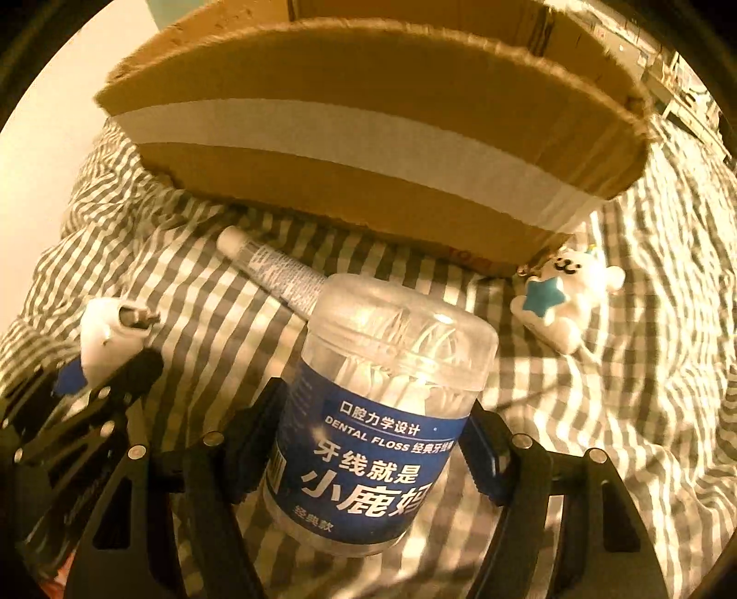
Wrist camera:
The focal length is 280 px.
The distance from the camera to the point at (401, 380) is 76mm.
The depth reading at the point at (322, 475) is 75mm.
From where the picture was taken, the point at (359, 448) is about 74mm away.
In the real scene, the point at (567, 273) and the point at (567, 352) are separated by 47mm, point to point.
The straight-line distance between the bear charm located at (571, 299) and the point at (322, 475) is 156mm.
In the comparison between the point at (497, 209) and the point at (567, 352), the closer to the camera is the point at (497, 209).
